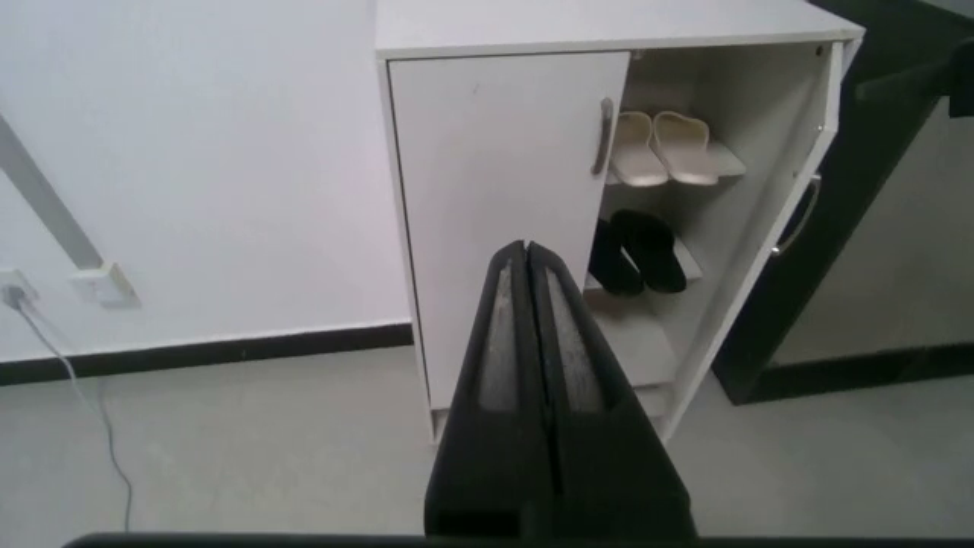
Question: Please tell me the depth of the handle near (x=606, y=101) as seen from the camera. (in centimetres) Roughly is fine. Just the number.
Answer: 58

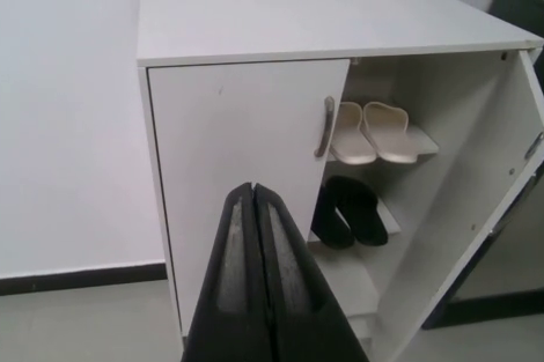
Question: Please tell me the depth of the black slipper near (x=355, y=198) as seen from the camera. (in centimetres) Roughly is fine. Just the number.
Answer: 94

